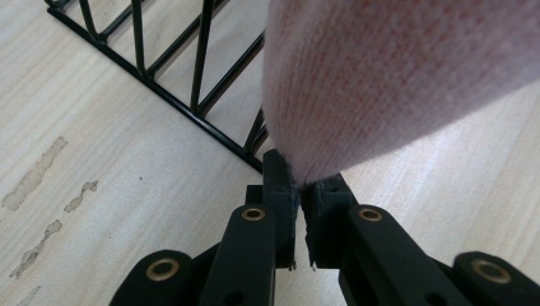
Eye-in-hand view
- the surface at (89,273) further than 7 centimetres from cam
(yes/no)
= Yes.
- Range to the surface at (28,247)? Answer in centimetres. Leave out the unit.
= 12.3
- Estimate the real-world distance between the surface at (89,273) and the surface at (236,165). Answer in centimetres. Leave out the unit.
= 8.0
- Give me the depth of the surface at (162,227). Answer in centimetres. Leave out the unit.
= 12.6
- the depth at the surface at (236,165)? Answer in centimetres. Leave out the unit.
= 13.2
